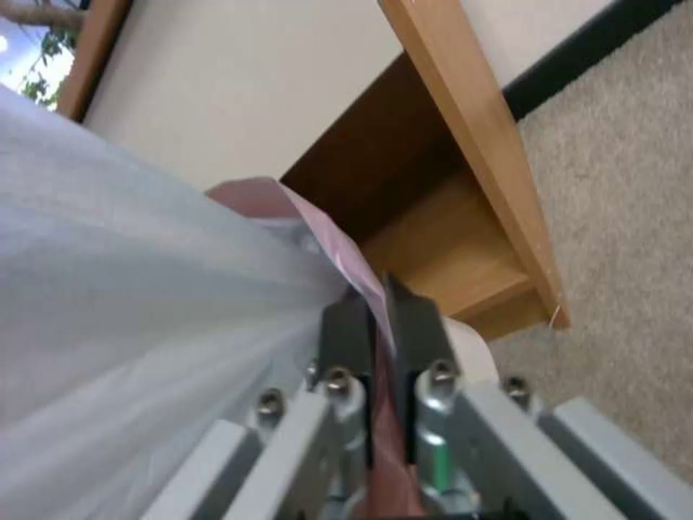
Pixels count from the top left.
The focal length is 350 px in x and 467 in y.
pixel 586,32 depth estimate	542 millimeters
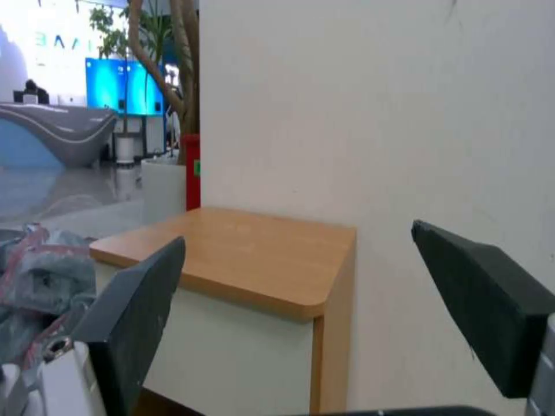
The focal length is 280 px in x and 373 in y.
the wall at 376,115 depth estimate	595 millimeters
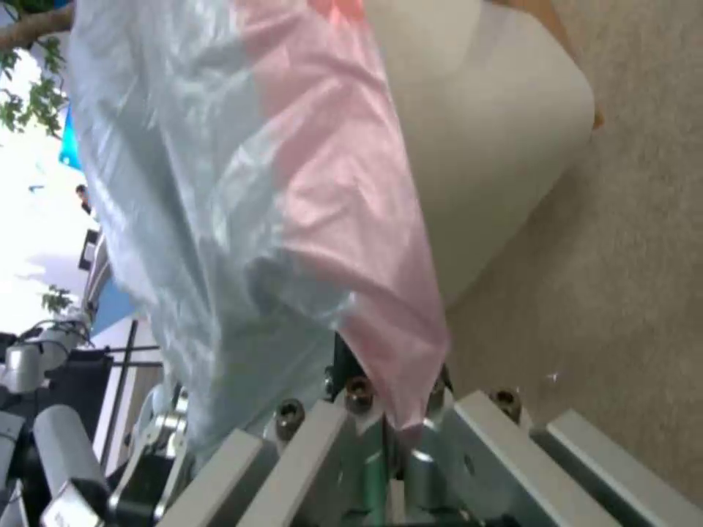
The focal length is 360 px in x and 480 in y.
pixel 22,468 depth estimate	1288 millimeters
